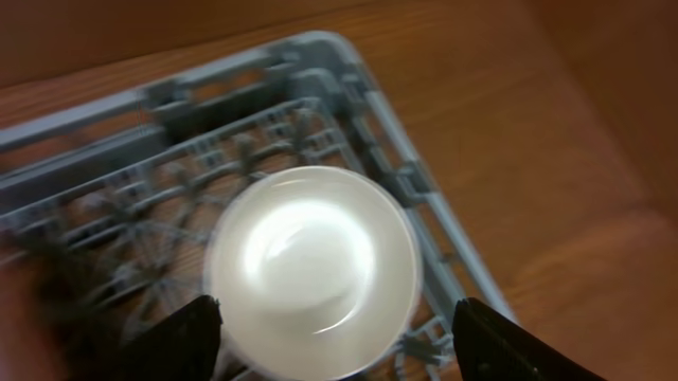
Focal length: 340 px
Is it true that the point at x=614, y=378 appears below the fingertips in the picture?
Yes.
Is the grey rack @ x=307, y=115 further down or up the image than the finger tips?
Up.
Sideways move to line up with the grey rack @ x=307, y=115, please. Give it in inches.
Left by 1.2in.
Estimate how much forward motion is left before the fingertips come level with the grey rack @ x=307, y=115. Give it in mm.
Around 282mm.
